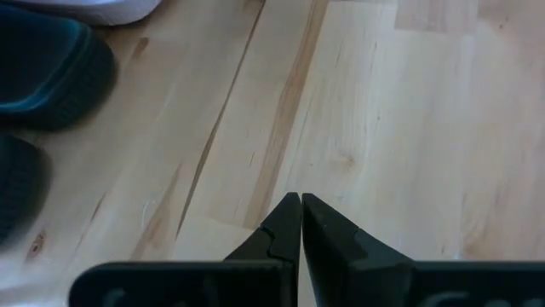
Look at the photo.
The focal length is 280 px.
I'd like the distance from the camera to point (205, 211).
Around 14.7 centimeters
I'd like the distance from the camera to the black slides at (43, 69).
Around 16.9 centimeters
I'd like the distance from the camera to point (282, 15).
Around 18.7 centimeters
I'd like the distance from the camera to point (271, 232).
Around 7.2 centimeters
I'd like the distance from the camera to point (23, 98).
Around 16.2 centimeters
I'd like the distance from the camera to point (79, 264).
Around 15.0 centimeters
